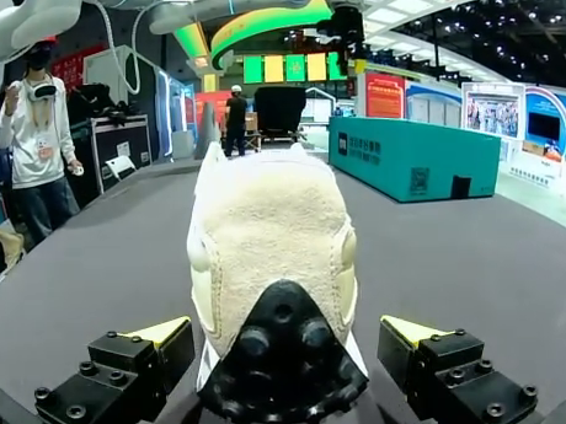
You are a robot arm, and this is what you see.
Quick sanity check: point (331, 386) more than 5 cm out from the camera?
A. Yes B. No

A.

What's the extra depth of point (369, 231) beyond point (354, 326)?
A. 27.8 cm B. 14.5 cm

B.

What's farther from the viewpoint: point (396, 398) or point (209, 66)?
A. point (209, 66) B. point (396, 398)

A.

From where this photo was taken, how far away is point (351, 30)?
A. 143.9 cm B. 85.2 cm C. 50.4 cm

C.

